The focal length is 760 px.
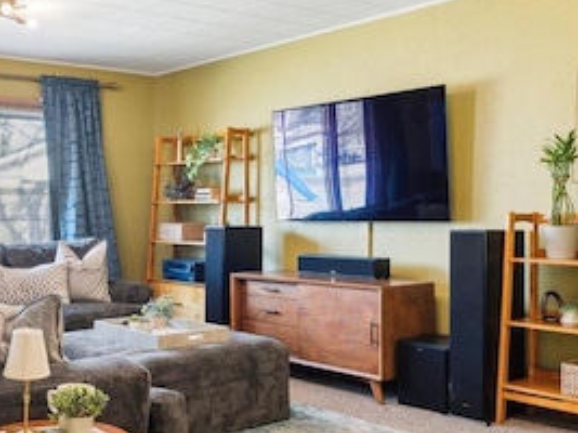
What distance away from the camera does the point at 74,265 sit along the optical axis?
586 cm

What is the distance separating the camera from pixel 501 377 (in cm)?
448

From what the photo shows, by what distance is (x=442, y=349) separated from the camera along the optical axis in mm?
4690

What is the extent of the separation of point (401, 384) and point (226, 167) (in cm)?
240

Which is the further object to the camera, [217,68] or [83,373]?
[217,68]

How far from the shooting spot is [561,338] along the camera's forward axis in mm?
4809

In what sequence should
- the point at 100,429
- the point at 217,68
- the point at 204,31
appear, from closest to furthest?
the point at 100,429 → the point at 204,31 → the point at 217,68

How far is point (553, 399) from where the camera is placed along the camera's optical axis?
14.1 feet

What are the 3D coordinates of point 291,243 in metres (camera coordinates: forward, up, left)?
(6.24, -0.22, 0.01)

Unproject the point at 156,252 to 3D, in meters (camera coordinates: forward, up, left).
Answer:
(7.20, -0.34, 1.27)

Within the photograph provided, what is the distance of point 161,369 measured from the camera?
362 centimetres

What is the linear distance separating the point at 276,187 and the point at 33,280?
206cm

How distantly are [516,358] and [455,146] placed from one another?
54.9 inches

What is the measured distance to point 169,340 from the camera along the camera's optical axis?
3.86 metres

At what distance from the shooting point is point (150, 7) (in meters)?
5.05

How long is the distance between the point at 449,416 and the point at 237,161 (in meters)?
2.94

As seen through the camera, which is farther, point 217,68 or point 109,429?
point 217,68

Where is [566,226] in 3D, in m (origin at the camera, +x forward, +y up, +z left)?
(4.51, -0.05, -1.45)

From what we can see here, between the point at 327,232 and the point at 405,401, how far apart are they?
1.55 m

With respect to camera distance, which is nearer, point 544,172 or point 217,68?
point 544,172

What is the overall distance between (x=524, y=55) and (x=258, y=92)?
7.36ft

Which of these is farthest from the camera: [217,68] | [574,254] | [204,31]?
[217,68]

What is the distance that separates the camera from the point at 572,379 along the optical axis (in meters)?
4.26
